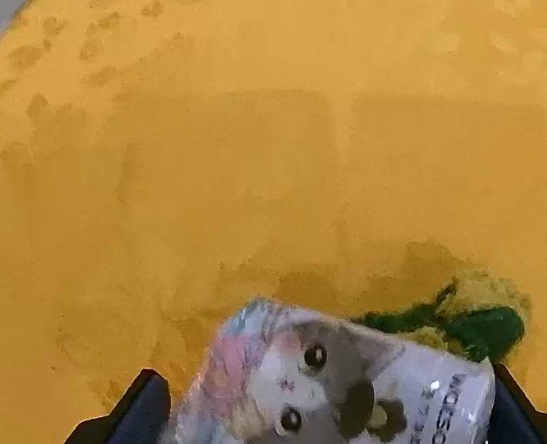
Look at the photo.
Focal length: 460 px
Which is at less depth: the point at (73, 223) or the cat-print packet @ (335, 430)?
the cat-print packet @ (335, 430)
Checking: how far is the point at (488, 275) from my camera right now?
15.1cm
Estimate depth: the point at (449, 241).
16.5cm
